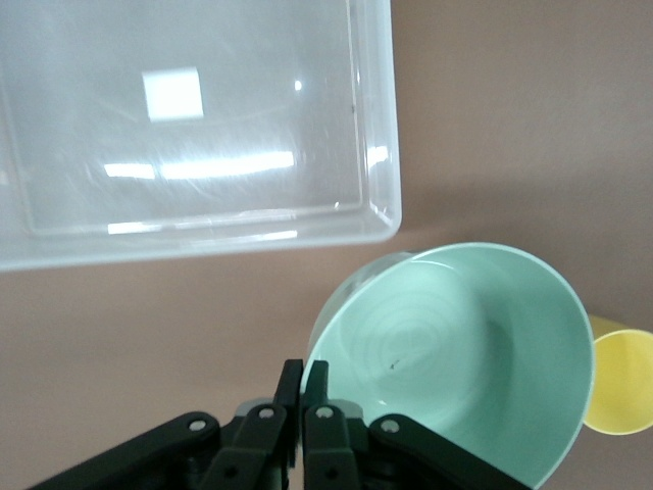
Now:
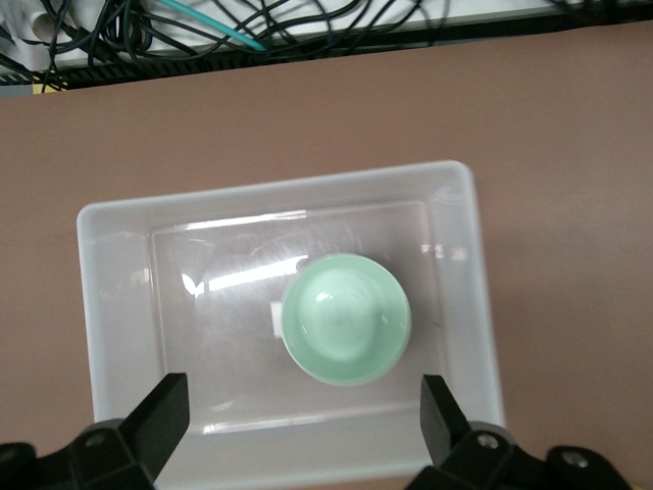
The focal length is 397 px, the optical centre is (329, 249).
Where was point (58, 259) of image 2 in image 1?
out of view
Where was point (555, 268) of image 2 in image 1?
[516, 42]
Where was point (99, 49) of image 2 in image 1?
out of view
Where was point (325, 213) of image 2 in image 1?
out of view
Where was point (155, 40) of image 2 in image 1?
out of view
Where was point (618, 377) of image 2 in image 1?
[577, 188]
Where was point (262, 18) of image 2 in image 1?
out of view
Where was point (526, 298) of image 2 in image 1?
[474, 82]
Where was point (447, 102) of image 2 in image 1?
out of view
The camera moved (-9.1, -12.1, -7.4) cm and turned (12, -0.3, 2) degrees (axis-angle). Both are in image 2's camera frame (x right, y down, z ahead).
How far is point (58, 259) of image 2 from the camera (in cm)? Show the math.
Same point in image 1: out of view, so can't triangulate
Depth by eye ≈ 41.5 cm
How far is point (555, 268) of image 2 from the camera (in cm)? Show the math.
Same point in image 1: (516, 42)
Lens distortion: small
Without the rotation = (516, 42) rotated by (-12, 0.3, -2) degrees = (498, 133)
Parallax in y = 133 - 268 = -135 px
Pixels from centre = 133 - 249 = -116 px
Depth = (focal length · move down - pixels from centre · move ahead) / parallax = (397 · (-12.1) - (-116) · (-7.4)) / (-135) = (-4803.7 - 858.4) / (-135) = -5662.1 / (-135) = 41.9 cm
